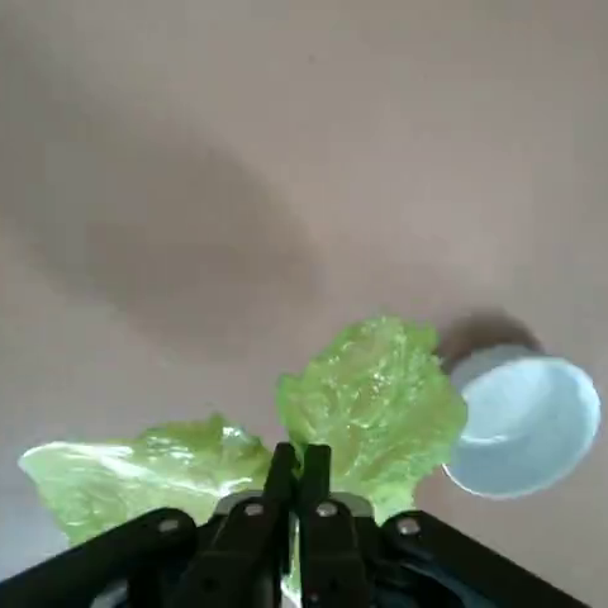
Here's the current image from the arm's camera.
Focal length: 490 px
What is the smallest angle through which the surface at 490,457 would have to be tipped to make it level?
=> 66°
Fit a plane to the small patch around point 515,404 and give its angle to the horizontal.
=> 3°
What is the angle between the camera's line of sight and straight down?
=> 22°
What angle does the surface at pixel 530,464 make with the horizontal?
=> 58°
